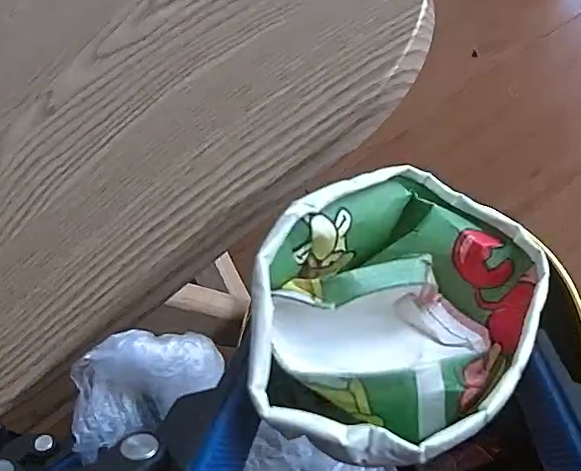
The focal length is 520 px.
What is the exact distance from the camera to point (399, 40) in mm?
181

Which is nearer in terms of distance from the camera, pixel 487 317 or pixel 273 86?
pixel 487 317

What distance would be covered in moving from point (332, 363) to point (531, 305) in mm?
41

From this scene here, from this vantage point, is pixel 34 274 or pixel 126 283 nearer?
pixel 126 283

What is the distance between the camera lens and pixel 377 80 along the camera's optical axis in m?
0.178

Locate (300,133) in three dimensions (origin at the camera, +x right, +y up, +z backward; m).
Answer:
(0.003, 0.036, -0.181)

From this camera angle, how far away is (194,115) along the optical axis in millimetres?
206

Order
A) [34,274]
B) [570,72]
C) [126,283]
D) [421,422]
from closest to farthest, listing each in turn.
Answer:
[421,422] → [126,283] → [34,274] → [570,72]

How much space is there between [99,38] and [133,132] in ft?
0.307

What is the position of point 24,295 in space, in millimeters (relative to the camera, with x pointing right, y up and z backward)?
(-122, -27, -209)

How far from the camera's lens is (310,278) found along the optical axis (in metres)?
0.111

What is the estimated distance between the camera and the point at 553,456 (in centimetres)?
7.5

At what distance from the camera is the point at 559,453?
0.238 ft

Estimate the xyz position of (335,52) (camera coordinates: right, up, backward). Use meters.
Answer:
(0.016, 0.071, -0.190)

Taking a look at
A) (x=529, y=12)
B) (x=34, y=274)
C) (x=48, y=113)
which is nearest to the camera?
(x=34, y=274)

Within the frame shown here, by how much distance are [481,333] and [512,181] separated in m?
0.541

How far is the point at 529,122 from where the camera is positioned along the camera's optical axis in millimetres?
598

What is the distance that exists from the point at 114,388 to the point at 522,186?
1.786 ft

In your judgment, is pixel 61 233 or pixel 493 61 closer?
pixel 61 233

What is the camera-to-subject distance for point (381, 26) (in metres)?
0.187

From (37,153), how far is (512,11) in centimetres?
70.7

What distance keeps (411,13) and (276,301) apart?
13.7 centimetres

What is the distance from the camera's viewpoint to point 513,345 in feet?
0.299
